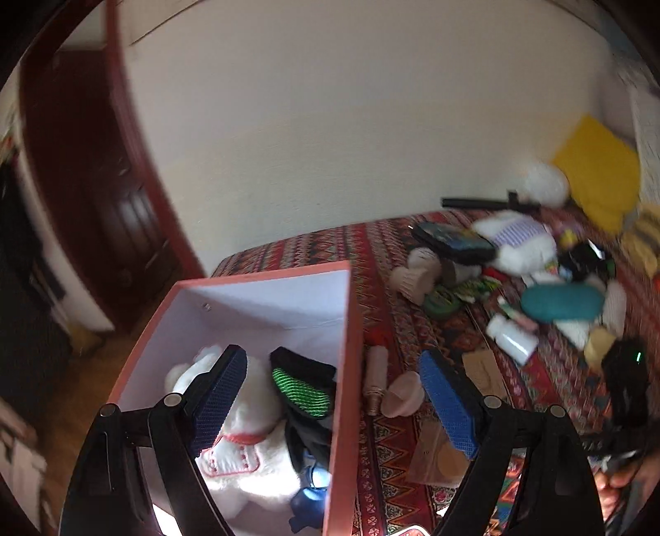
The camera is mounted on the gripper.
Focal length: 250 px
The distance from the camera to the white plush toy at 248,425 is 22.1 cm.
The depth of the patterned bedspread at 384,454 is 22.9 cm.
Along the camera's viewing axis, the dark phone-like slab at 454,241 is 37.6 cm out.
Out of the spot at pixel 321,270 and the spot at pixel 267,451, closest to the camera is the spot at pixel 267,451.
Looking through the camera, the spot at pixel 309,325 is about 40.0 cm away.
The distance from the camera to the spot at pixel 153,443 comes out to 4.7 cm.
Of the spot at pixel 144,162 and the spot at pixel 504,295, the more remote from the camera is the spot at pixel 144,162.
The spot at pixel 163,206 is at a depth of 69.3 cm.
